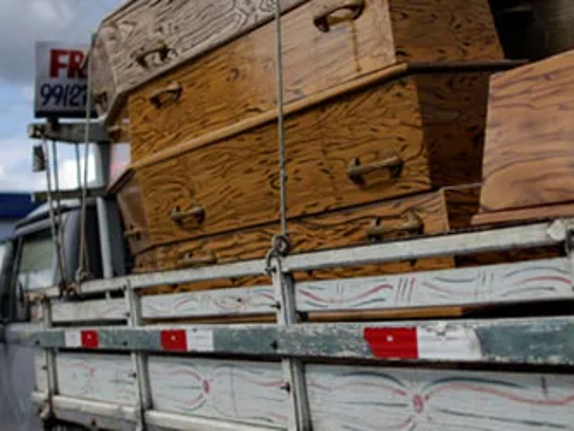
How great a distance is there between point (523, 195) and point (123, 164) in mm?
3074

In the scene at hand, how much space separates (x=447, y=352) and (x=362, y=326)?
311 mm

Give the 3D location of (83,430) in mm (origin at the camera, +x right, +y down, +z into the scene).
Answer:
(-852, 907, 4285)

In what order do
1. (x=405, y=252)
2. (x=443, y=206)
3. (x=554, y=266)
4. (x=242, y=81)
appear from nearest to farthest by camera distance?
(x=554, y=266), (x=405, y=252), (x=443, y=206), (x=242, y=81)

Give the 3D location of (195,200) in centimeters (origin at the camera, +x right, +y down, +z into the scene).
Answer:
(-36, -6, 402)

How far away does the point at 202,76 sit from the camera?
389cm

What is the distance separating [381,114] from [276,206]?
666 millimetres

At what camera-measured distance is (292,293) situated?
2.65 metres

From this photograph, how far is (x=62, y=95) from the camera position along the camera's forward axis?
585 centimetres

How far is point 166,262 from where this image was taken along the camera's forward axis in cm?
439

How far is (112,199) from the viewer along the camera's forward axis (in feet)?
17.1

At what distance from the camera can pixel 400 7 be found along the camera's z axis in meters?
3.05

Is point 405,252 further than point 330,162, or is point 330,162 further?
point 330,162

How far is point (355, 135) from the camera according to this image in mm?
3194

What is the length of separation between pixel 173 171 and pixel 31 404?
1.51 m

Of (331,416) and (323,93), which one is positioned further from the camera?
(323,93)

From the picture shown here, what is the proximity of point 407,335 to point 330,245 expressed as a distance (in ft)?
3.91

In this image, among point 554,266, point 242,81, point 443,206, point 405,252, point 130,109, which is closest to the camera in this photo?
point 554,266

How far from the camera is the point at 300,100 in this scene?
335 cm

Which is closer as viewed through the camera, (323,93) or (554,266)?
(554,266)

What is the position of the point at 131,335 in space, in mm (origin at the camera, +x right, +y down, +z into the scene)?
(-531, 414, 3489)

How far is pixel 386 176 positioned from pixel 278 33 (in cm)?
56

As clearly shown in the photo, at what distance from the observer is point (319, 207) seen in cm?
340
